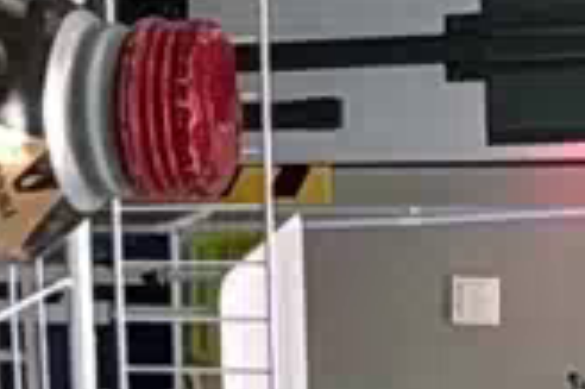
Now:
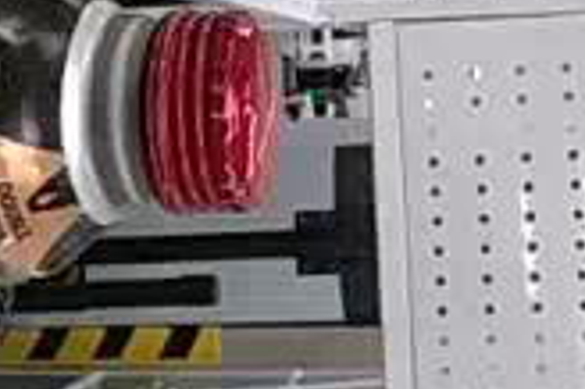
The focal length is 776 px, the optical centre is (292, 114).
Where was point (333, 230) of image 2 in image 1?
[488, 33]
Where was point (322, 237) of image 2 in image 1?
[474, 41]
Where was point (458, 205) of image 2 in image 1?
out of view
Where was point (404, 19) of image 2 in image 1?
out of view
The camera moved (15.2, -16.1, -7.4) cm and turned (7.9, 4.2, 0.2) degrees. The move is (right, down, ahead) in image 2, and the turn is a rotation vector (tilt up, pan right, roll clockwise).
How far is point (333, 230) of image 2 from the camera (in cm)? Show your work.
In image 1: (488, 33)
Lens distortion: small
With the camera's turn undone = (488, 33) rotated by (-7.9, -4.2, -0.2) degrees = (428, 140)
Disparity in x = 428 − 333 = 95 px
Pixels from centre = 428 − 292 = 136 px
Depth = (focal length × move right − pixels from centre × move ahead) ÷ disparity = (776 × 15.2 − 136 × (-7.4)) ÷ 95 = (11795.2 − (-1006.4)) ÷ 95 = 12801.6 ÷ 95 = 134.8 cm
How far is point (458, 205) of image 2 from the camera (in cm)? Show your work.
In image 1: out of view, so can't triangulate
Depth ≈ 42.1 cm
